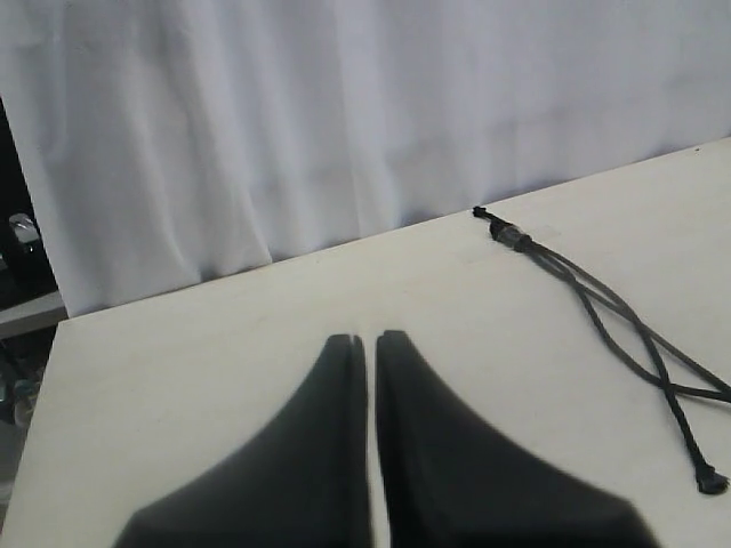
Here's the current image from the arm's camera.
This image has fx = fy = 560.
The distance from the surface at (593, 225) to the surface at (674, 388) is 294 mm.
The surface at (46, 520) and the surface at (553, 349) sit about 472 mm from each other.
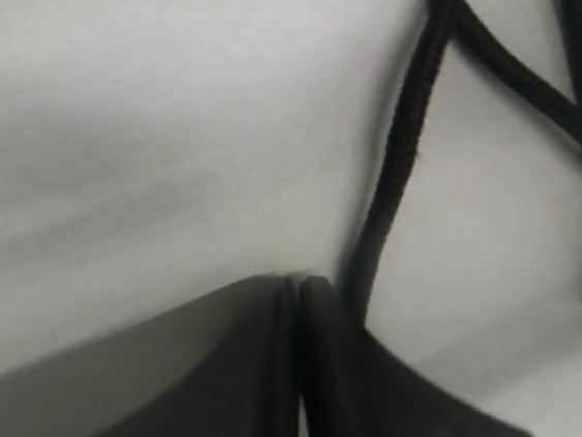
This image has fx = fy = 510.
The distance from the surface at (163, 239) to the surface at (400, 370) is 58 mm.
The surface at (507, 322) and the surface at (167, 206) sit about 100 mm from each other.
